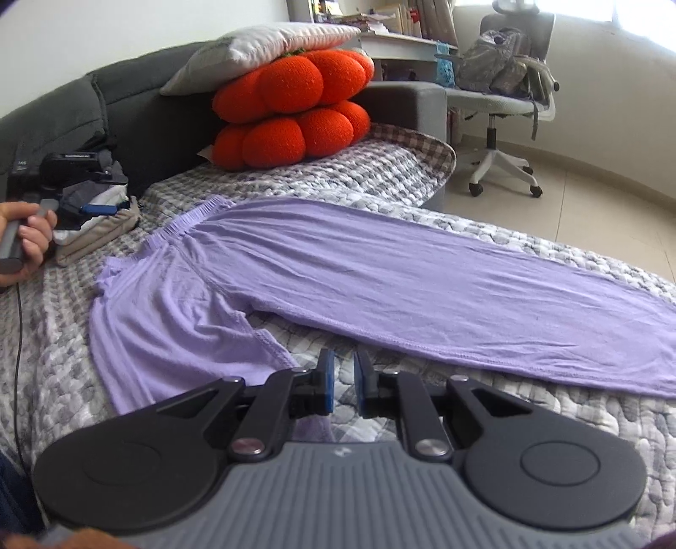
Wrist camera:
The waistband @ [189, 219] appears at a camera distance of 398 mm.
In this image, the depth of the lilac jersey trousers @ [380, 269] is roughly 269 mm.
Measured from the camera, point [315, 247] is 307 mm away.
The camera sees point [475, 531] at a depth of 33 mm.
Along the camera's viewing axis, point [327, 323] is 219 mm out.
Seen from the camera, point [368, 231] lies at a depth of 320 mm.
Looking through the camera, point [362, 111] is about 638 mm away.
